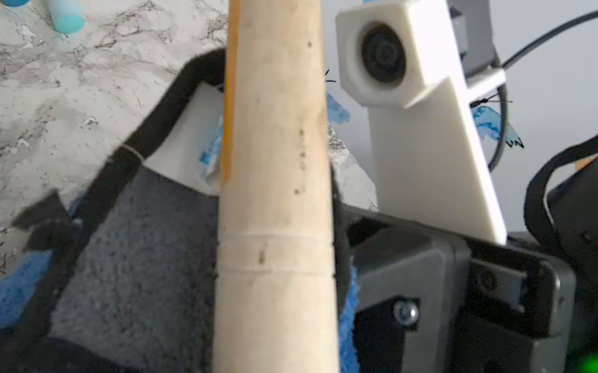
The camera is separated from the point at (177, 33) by 0.526 m.
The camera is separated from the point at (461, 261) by 0.138 m.
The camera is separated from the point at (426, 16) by 0.128 m.
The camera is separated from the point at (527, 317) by 0.135 m.
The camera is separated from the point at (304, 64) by 0.093 m.
